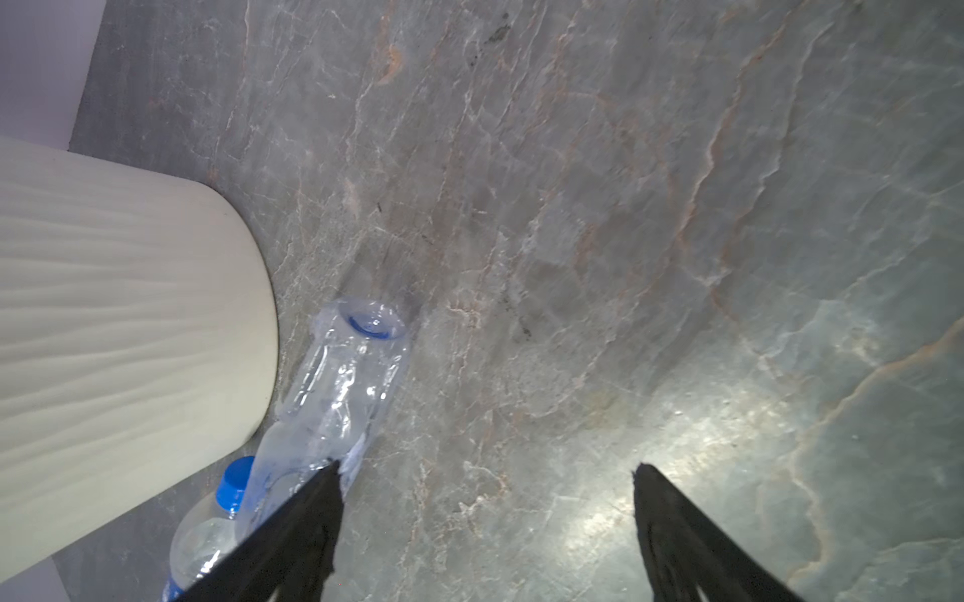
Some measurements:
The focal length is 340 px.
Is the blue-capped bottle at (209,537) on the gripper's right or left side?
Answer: left
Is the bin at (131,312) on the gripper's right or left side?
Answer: left
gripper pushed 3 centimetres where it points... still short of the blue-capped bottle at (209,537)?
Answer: yes
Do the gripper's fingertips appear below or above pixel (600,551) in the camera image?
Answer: above
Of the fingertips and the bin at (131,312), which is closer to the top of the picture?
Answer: the bin at (131,312)
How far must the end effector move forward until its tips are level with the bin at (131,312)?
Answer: 0.091 metres
